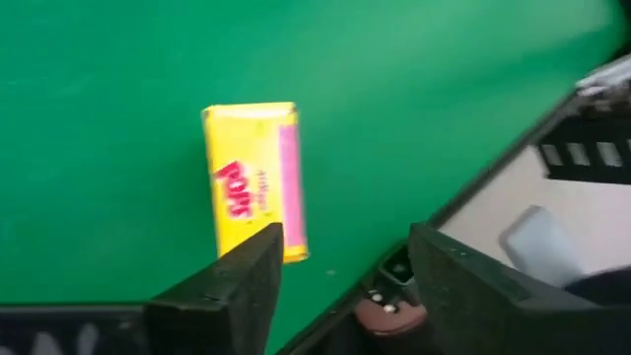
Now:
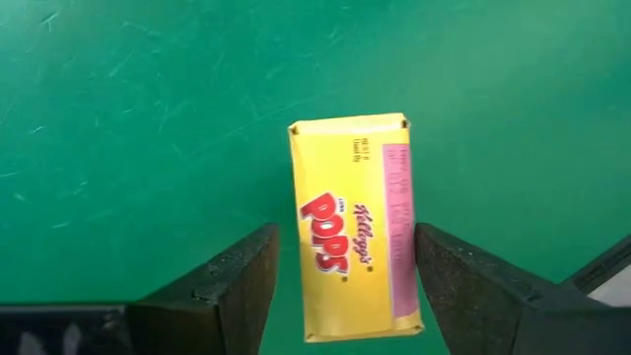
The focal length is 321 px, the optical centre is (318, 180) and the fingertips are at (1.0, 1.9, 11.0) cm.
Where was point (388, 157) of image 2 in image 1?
[282, 134]
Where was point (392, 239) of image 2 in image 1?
[285, 192]
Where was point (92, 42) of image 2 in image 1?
out of view
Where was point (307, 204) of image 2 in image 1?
[219, 170]
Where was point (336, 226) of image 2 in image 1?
[242, 185]
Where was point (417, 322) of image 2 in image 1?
[304, 251]
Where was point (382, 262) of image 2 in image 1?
[277, 209]
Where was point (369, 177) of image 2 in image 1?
[267, 149]
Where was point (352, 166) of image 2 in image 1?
[254, 141]
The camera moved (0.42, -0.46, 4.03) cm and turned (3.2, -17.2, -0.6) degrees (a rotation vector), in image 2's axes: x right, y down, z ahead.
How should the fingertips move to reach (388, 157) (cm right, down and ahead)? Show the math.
Same point in image 1: (282, 134)
Lens distortion: small
Without the rotation = (282, 134) rotated by (-3.2, 17.2, 0.6) degrees = (380, 152)
Parallax in x = 380 − 388 = -8 px, too small to triangulate
Depth by eye ≈ 10.1 cm
Right of the camera = (x − centre x) × depth ÷ focal length = (388 − 318) × 10.1 ÷ 321 = 2.2 cm
Down from the camera = (y − centre y) × depth ÷ focal length = (157 − 180) × 10.1 ÷ 321 = -0.7 cm
From the fingertips = (right, down, depth) − fingertips = (2.2, -0.7, 10.1) − (1.0, 1.9, 11.0) = (1.2, -2.6, -0.9) cm
Is that point where the fingertips would close? no
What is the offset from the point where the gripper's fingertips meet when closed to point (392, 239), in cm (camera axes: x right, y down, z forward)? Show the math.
Same point in image 1: (285, 192)
Lens distortion: small
Without the rotation = (285, 192) rotated by (-3.2, 17.2, 0.6) degrees = (382, 211)
Parallax in y = 211 − 239 = -28 px
Pixels from centre = 211 − 180 = 31 px
Depth = (focal length × move down − pixels from centre × move ahead) ÷ parallax = (321 × (-0.46) − 31 × 4.03) ÷ (-28) = (-147.66 − 124.93) ÷ (-28) = -272.59 ÷ (-28) = 9.7 cm
Right of the camera = (x − centre x) × depth ÷ focal length = (392 − 318) × 9.7 ÷ 321 = 2.2 cm
Down from the camera = (y − centre y) × depth ÷ focal length = (239 − 180) × 9.7 ÷ 321 = 1.8 cm
From the fingertips = (right, down, depth) − fingertips = (2.2, 1.8, 9.7) − (1.0, 1.9, 11.0) = (1.2, -0.1, -1.3) cm
Is that point where the fingertips would close? yes
